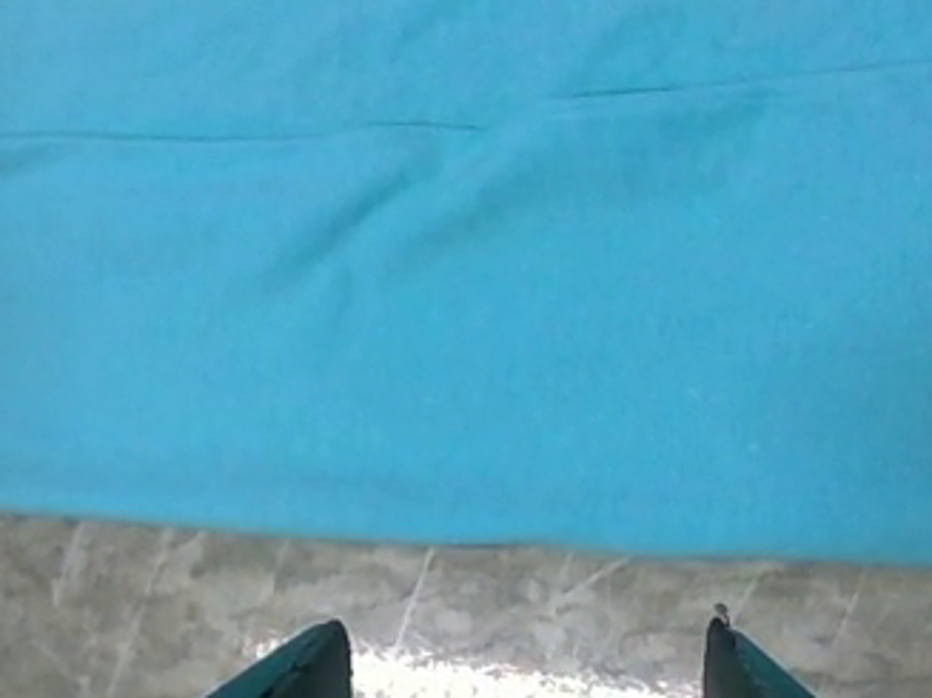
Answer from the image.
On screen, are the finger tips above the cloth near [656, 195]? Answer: no
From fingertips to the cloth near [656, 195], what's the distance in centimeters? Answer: ~14.1 cm
